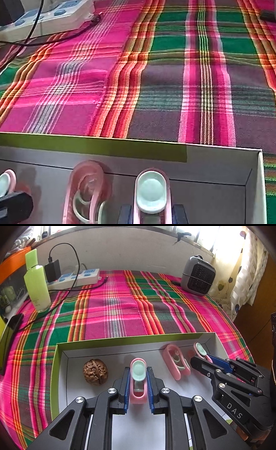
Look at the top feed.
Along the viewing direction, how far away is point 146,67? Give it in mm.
Estimated at 233 millimeters.

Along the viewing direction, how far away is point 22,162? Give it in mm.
Estimated at 173 millimeters.

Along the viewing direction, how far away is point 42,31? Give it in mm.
Estimated at 348 millimeters.

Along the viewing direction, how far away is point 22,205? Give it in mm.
Estimated at 131 millimeters.

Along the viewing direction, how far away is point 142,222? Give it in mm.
Estimated at 103 millimeters.

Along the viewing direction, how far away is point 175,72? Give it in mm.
Estimated at 221 millimeters.

